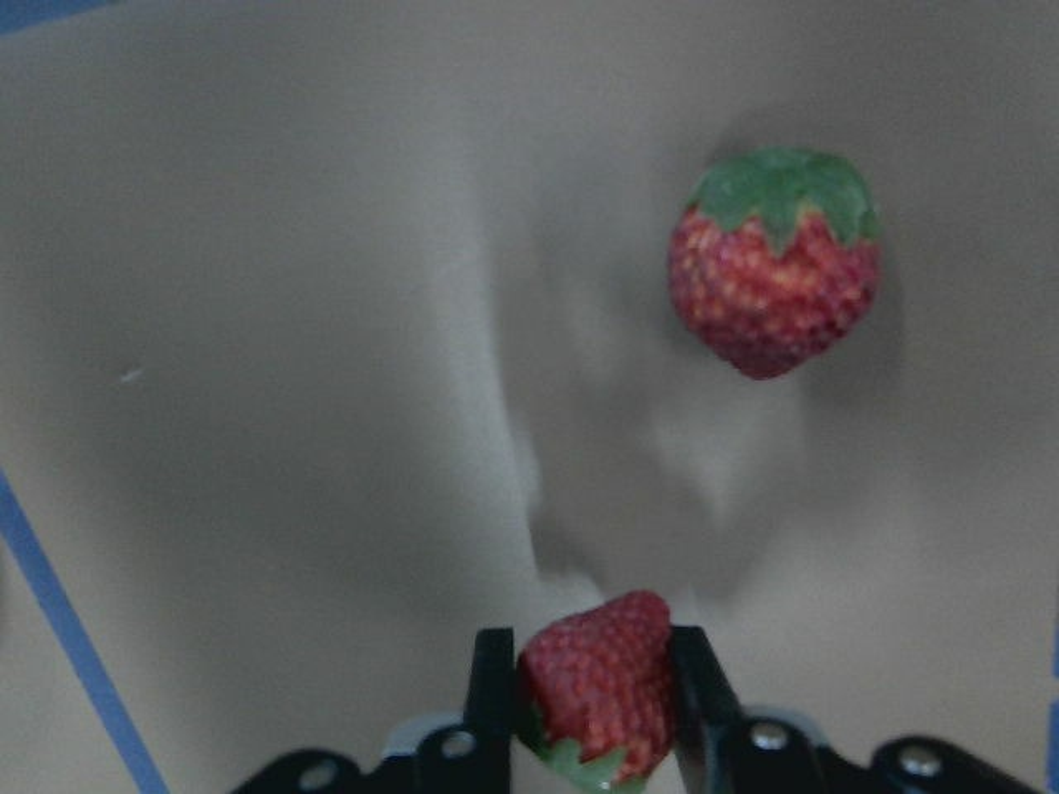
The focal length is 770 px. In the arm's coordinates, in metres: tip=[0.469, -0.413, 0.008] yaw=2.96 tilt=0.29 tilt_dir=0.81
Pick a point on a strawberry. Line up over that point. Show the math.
Strawberry: pixel (773, 248)
Going straight down, the gripper lands at: (590, 676)
Offset right in the picture ≈ 0.027 m
Offset up in the picture ≈ 0.091 m
Picture right, in the arm's axes = (cos(yaw), sin(yaw)) = (cos(2.96), sin(2.96)) = (-0.984, 0.181)
Picture up, in the arm's axes = (-sin(yaw), cos(yaw)) = (-0.181, -0.984)
Move = offset right · picture right + offset up · picture up = 0.027 · (-0.984, 0.181) + 0.091 · (-0.181, -0.984) = (-0.043, -0.085) m
Target = tip + move = (0.469, -0.413) + (-0.043, -0.085) = (0.426, -0.498) m
Length of the move = √((-0.043)² + (-0.085)²) = 0.095 m
Lined up to begin with (within 0.02 m)? 0.095 ≥ 0.02, so no
